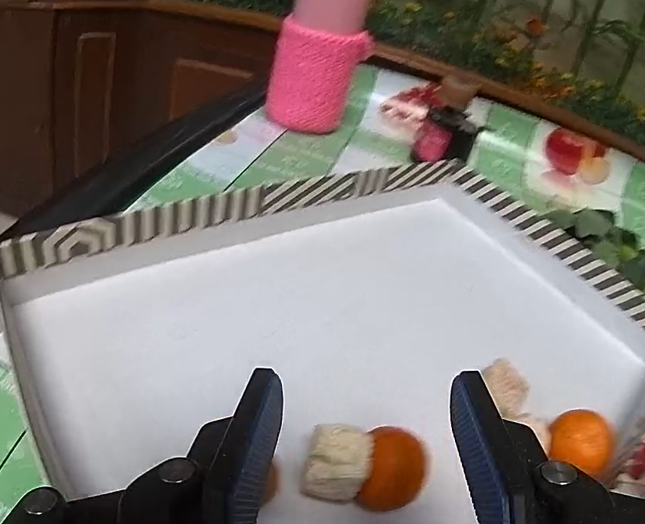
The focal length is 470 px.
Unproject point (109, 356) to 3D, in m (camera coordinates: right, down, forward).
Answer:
(-0.092, 0.040, 0.185)

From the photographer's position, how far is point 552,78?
111.5cm

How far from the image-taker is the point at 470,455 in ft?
0.307

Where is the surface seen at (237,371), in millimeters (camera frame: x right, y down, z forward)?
(-37, 47, 197)

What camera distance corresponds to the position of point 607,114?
3.700ft

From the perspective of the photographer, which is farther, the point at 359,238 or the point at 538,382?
the point at 359,238

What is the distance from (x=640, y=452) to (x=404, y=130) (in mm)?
403

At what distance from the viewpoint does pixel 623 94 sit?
1.116 meters

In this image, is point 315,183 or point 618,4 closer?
point 315,183

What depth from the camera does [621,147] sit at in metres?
1.086

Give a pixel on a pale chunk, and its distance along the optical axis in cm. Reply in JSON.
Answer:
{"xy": [332, 461], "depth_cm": 14.4}

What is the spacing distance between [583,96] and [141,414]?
4.438ft

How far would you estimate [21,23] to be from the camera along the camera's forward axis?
0.981m

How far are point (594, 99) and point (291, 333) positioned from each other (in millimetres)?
1296

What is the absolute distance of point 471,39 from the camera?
1.122 meters

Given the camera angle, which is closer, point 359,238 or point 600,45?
point 359,238

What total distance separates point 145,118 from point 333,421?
1.318 metres

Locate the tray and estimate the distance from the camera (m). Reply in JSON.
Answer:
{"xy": [187, 224], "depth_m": 0.232}

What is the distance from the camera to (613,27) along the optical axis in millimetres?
1023
